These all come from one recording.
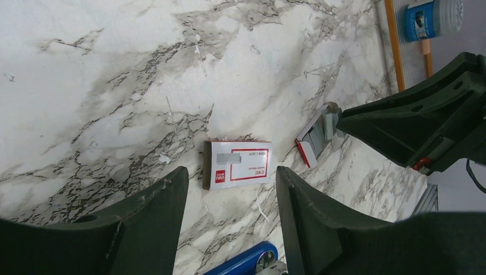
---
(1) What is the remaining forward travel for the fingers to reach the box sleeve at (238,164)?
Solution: Only counting the approach direction, the box sleeve at (238,164) is forward of the fingertip plane by 3.9 cm.
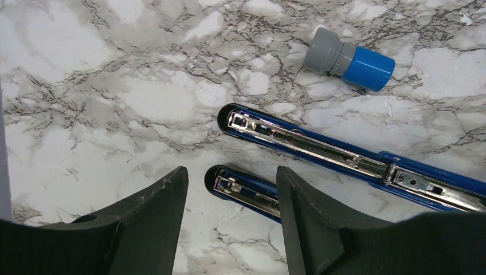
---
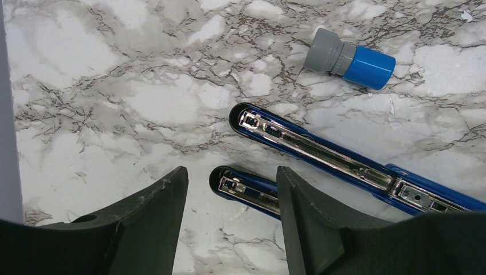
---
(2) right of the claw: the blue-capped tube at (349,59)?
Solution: yes
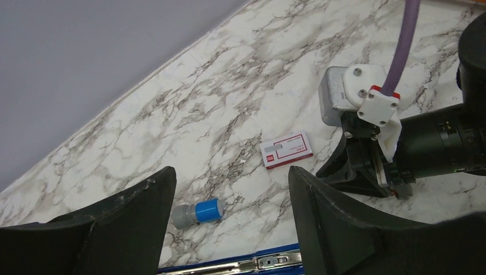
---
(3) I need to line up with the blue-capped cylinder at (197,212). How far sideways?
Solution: Laterally, the blue-capped cylinder at (197,212) lies away from the gripper tips by 5.6 cm left.
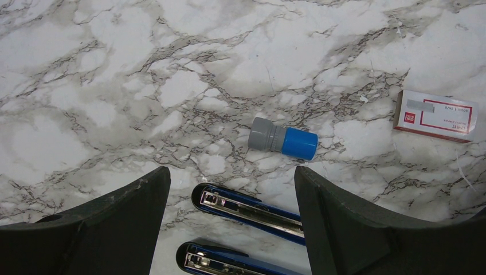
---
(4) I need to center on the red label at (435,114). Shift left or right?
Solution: To line up with the red label at (435,114), the gripper must shift right.
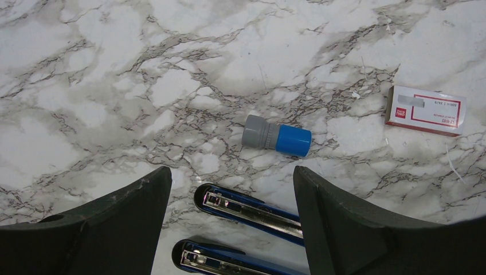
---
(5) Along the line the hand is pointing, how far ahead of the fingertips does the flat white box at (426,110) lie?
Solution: Counting only the direction the gripper points, the flat white box at (426,110) is ahead of the jaw tips by 9.6 cm.
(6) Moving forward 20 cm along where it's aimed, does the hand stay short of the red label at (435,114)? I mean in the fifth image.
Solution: no
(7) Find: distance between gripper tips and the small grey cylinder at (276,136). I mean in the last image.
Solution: Distance from the fingertips to the small grey cylinder at (276,136): 9.8 cm.
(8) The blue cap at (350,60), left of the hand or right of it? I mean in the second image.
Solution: Aligning the TCP with the blue cap at (350,60) requires a shift to the right.
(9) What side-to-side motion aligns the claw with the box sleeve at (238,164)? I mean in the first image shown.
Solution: Centering the tool tip on the box sleeve at (238,164) calls for a sideways translation of 0.2 cm right.
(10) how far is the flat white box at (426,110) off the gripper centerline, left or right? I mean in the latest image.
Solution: The arm's lateral step to align the jaws with the flat white box at (426,110) is 18.7 cm right.
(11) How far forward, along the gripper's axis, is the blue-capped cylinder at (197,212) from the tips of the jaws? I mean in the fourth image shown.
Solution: The forward offset of the blue-capped cylinder at (197,212) from the gripper's fingertips along the gripper's axis is 5.8 cm.
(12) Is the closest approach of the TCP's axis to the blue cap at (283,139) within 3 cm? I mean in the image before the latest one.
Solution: no
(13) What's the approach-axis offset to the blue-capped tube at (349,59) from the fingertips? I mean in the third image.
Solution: The forward offset of the blue-capped tube at (349,59) from the gripper's fingertips along the gripper's axis is 8.6 cm.
